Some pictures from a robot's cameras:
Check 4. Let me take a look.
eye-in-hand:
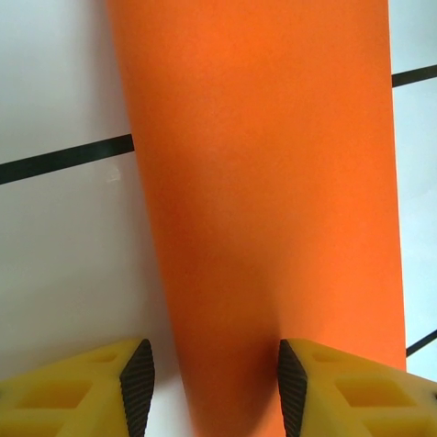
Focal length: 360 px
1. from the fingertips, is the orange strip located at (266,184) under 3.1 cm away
Nope
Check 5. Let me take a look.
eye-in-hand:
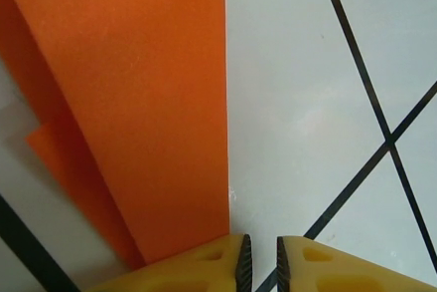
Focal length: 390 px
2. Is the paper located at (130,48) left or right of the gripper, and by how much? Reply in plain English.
About 2.6 cm to the left.
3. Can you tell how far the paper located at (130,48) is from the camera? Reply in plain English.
Estimated at 7.5 cm.
